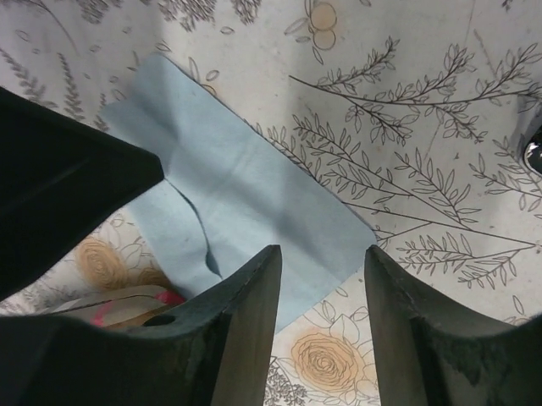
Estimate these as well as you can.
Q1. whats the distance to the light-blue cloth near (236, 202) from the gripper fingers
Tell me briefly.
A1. About 5.3cm.

